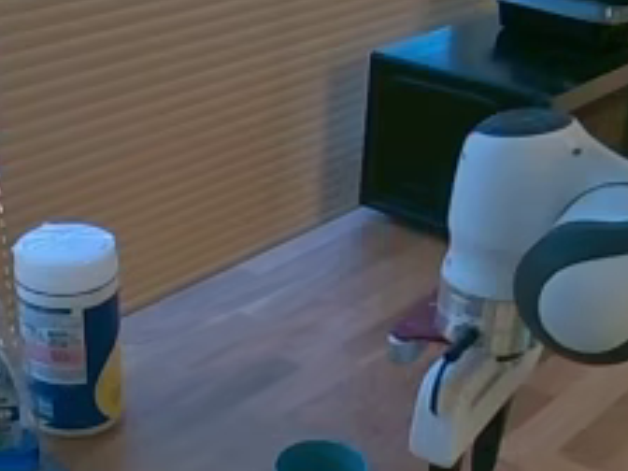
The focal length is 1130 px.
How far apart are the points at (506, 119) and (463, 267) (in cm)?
11.3
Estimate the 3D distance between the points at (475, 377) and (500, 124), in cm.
18.9
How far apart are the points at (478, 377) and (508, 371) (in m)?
0.079
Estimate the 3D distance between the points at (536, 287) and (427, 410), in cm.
15.4
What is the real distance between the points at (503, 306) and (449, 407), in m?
0.086
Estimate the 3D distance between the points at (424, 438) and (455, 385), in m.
0.051
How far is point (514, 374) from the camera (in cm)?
94.7
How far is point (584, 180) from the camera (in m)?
0.803
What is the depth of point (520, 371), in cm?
95.9
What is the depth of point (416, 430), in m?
0.875
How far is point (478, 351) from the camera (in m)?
0.881
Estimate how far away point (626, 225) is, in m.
0.715
